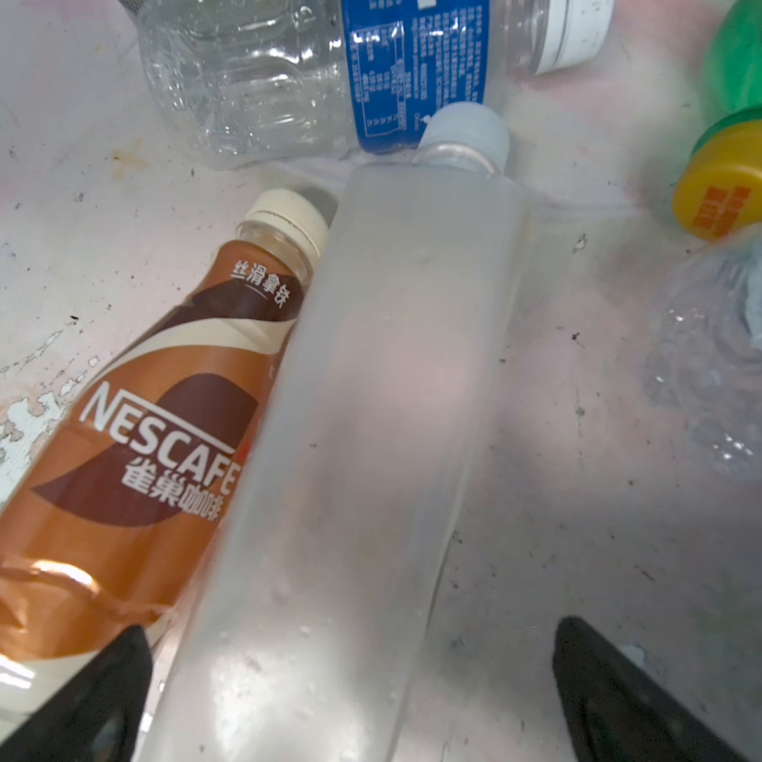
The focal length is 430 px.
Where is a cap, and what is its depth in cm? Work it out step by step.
Pixel: (750, 173)
Edge pixels: (728, 126), (759, 221)
Size in the image = sqrt((759 - 728)**2 + (221 - 126)**2) = 100 px
Actual size ~ 2.8 cm
Distance from the camera = focal length * actual size / size in the image = 430 * 2.8 / 100 = 12.0 cm
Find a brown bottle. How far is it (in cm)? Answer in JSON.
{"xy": [85, 562], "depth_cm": 10.6}
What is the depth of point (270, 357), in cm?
13.6
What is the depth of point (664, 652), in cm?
13.1
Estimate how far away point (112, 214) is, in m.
0.212
